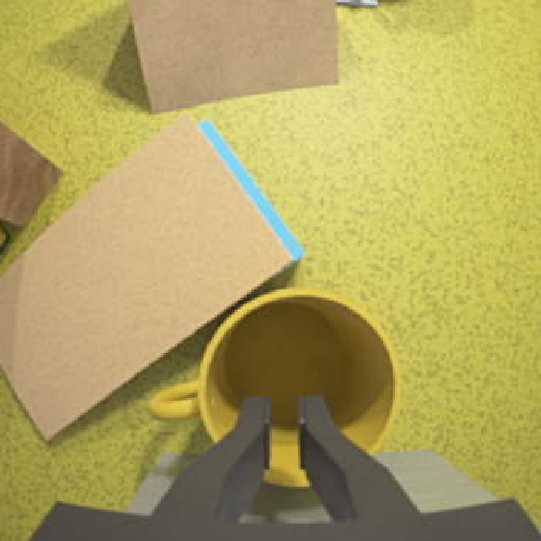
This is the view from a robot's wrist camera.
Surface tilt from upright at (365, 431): 0 degrees
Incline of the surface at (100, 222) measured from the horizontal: 9 degrees
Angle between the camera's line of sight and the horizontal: 84 degrees
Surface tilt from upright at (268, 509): 0 degrees
